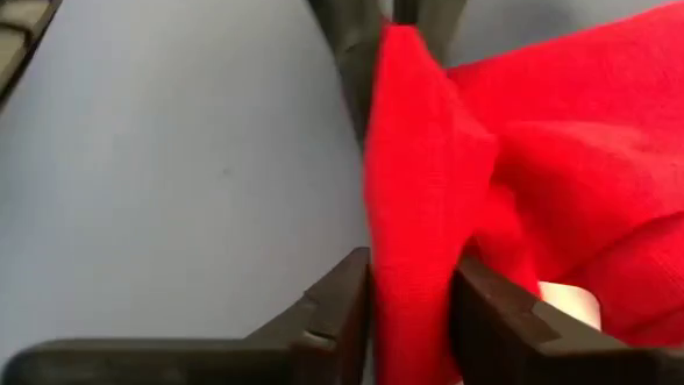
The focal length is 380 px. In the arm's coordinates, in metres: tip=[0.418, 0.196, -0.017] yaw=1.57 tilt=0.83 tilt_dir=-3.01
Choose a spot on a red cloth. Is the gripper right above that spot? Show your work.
Red cloth: at (554, 154)
Spot straight below the gripper: (410, 259)
Error right in the image ~ 0.042 m
Error up in the image ~ 0.025 m
Image right, in the arm's axes = (cos(yaw), sin(yaw)) = (cos(1.57), sin(1.57)) = (0.001, 1.000)
Image up, in the arm's axes = (-sin(yaw), cos(yaw)) = (-1.000, 0.001)
Move = error right * image right + error up * image up = 0.042 * (0.001, 1.000) + 0.025 * (-1.000, 0.001) = (-0.025, 0.042) m
Target = tip + move = (0.418, 0.196) + (-0.025, 0.042) = (0.393, 0.238) m
Length of the move = sqrt((-0.025)**2 + 0.042**2) = 0.049 m
Lined up (within 0.02 m)? 0.049 >= 0.02, so no
